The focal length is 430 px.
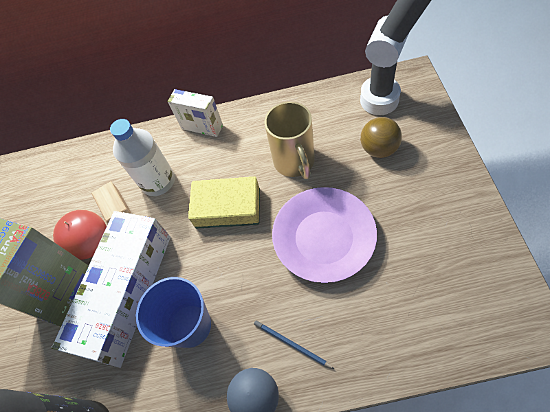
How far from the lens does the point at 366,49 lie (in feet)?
2.161

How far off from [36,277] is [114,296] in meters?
0.102

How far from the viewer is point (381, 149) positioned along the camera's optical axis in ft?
2.248

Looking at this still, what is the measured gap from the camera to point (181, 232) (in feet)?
2.330

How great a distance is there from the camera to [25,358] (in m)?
0.643

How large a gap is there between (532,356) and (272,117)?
1.624 ft

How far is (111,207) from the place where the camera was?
28.11 inches

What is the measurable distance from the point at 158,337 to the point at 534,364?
0.494 metres

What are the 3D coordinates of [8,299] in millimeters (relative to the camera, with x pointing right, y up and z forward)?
(-331, -116, 533)

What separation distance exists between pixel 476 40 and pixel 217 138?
161.1cm

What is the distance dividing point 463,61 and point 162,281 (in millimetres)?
1758

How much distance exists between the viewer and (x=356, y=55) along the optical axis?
3.483 ft

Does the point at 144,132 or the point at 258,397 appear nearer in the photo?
the point at 258,397

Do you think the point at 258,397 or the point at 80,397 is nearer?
the point at 258,397

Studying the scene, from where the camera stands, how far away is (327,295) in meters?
0.631

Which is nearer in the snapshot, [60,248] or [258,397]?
[258,397]

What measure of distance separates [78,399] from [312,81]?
872 mm

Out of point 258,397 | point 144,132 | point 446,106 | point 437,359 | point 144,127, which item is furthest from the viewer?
point 144,127

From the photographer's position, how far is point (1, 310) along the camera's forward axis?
68.5cm

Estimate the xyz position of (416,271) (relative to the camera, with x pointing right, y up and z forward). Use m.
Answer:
(0.209, -0.097, 0.632)

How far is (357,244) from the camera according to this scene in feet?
2.148

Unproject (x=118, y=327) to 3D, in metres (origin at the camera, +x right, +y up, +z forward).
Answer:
(-0.217, -0.169, 0.595)

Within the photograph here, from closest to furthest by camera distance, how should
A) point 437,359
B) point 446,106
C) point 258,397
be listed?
1. point 258,397
2. point 437,359
3. point 446,106
